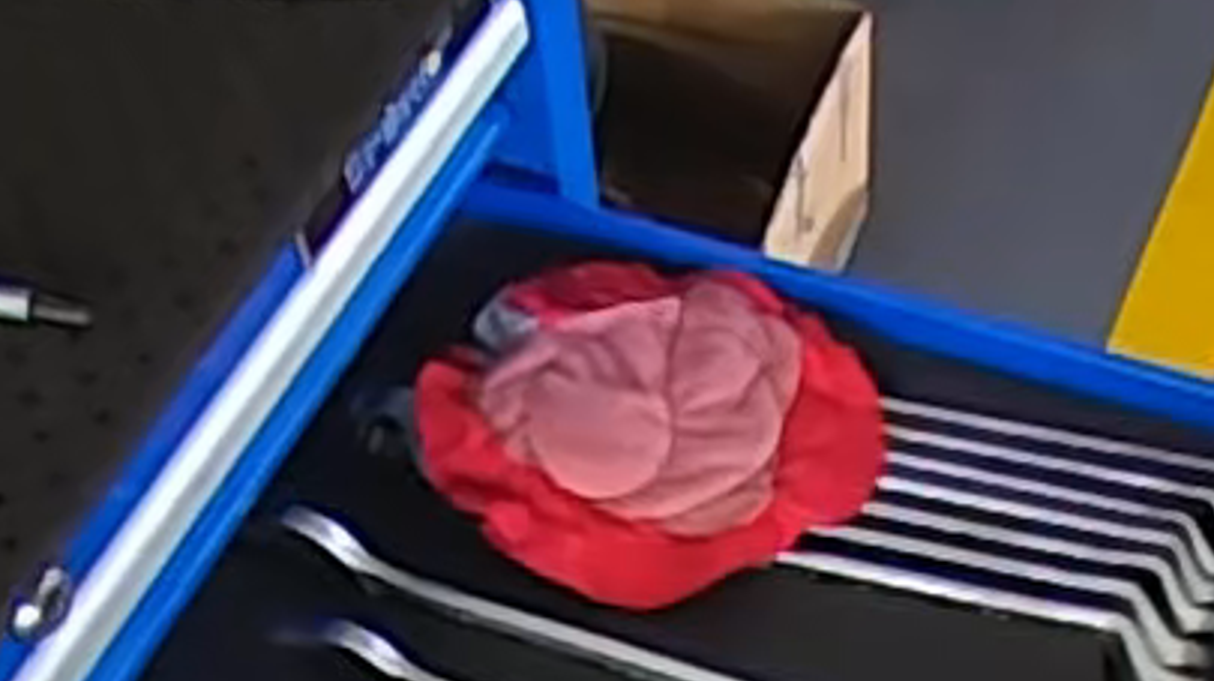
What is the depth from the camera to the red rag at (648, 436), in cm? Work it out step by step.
Edges: (410, 436), (887, 436)
Real span across the view ≈ 17.4 cm
Apparent span = 887 − 410 = 477 px
Focal length ≈ 2040 px
Distance from the camera = focal length × real span / apparent span = 2040 × 17.4 / 477 = 74.4 cm
